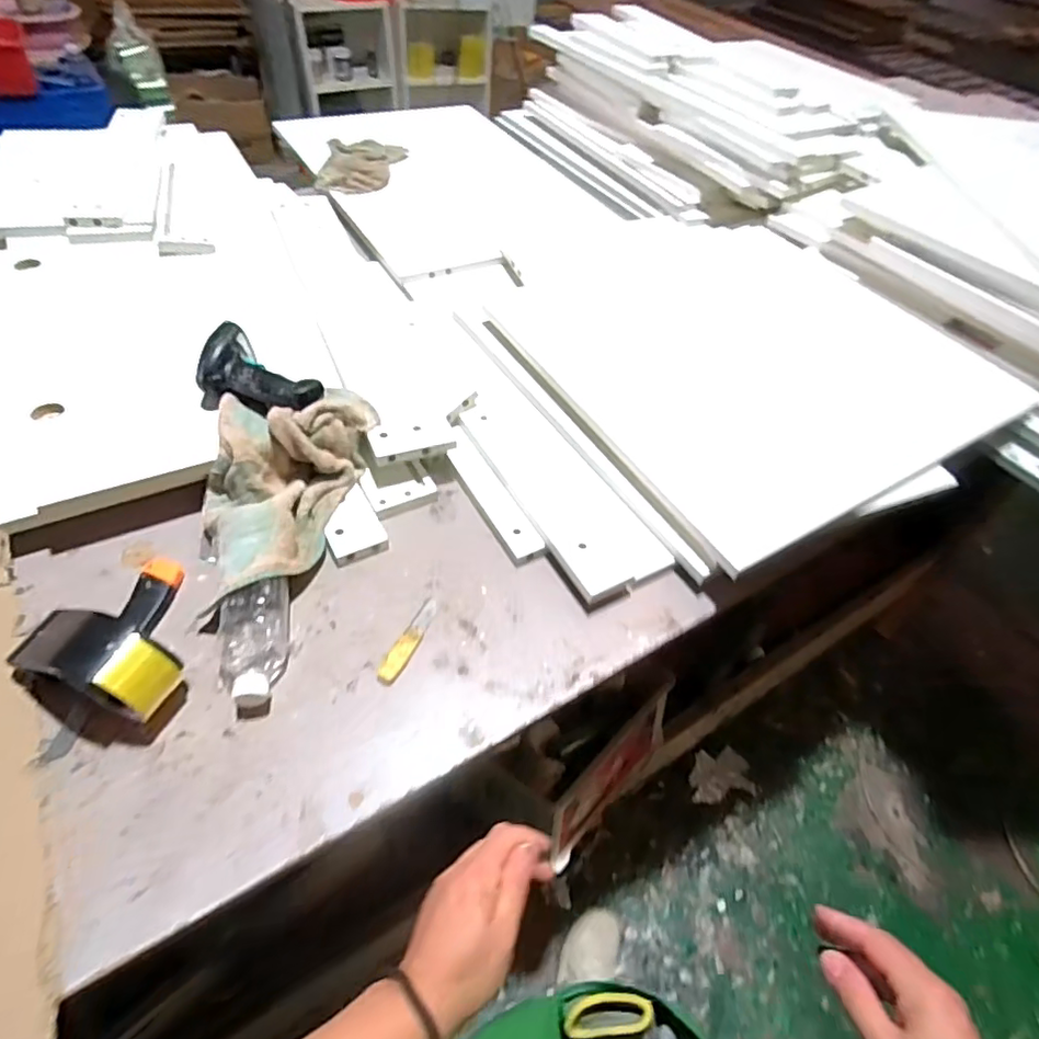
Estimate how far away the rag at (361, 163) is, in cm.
126.8
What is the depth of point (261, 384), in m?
0.697
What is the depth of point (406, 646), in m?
0.632
